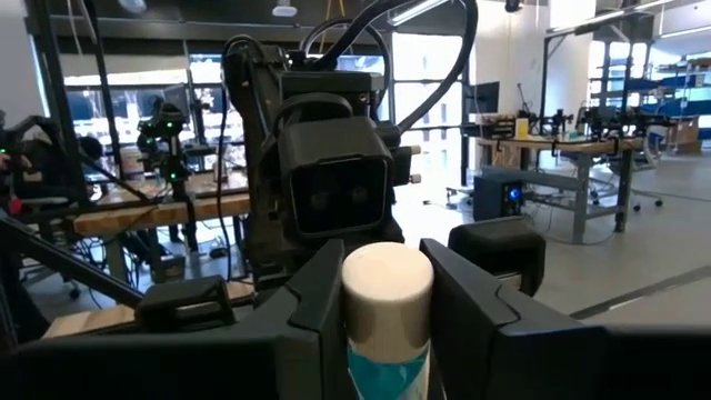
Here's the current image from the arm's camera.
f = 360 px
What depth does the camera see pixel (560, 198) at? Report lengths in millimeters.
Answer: ~3288 mm.
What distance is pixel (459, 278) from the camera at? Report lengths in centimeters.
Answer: ~7.8 cm.
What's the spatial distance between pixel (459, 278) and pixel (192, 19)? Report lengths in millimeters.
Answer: ~4490 mm.
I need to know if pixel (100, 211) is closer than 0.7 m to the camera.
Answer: No.
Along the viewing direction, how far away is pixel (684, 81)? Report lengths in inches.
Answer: ~173.8 in.
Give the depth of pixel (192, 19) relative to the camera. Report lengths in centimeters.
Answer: ~377.6 cm.
